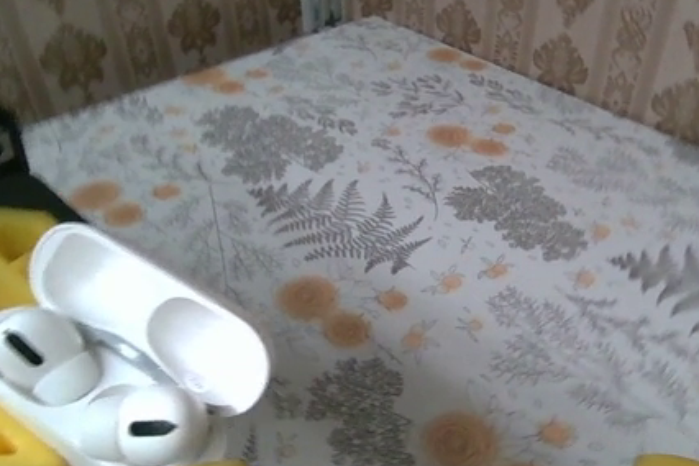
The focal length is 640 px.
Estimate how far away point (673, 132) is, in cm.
61.9
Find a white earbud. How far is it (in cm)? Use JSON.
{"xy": [38, 351], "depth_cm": 12.5}
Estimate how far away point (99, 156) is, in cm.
55.3
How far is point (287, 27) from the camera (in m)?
0.855
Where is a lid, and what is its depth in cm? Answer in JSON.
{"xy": [86, 276], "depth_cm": 13.7}
